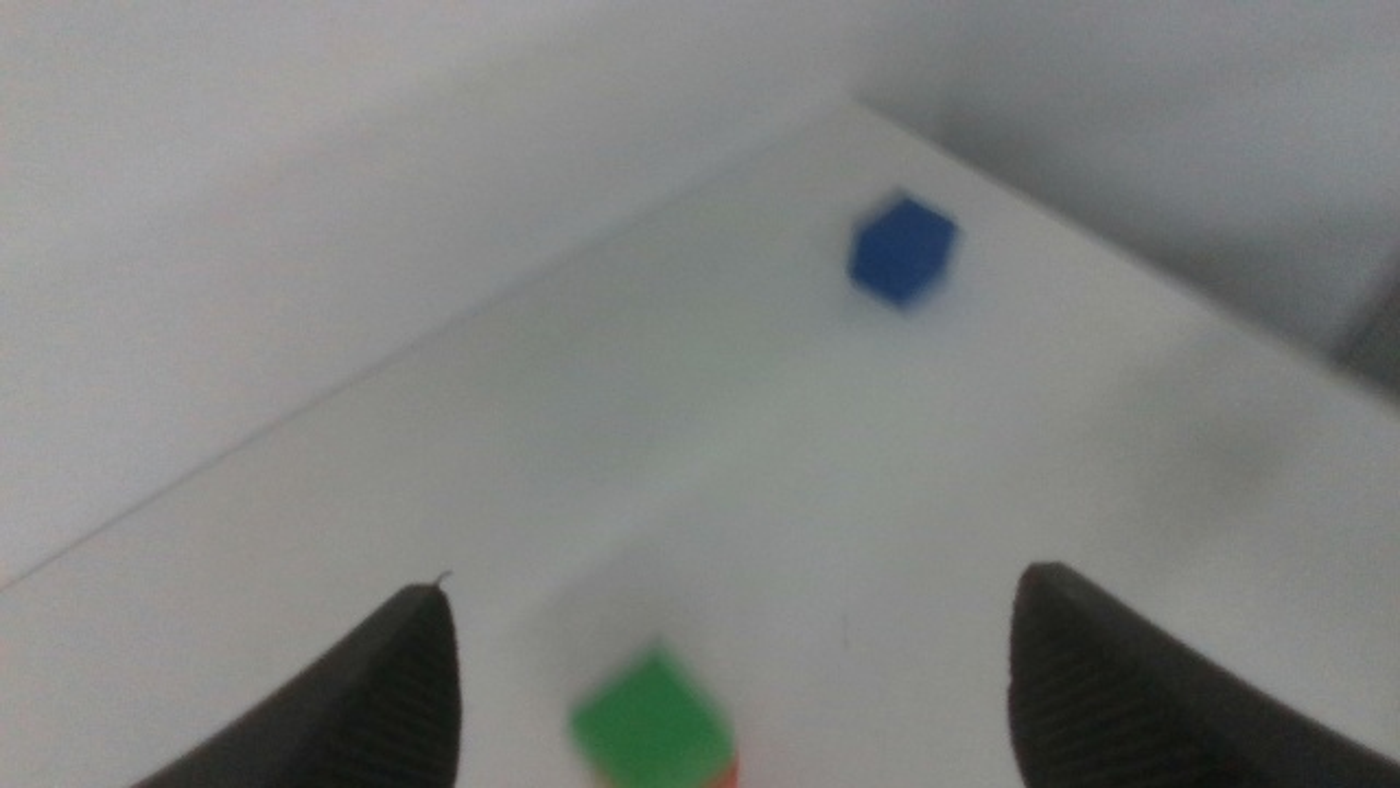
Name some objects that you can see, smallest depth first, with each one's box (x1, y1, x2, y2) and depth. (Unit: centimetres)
- green cube: [571, 648, 735, 788]; 40.4 cm
- blue cube: [849, 197, 958, 309]; 65.1 cm

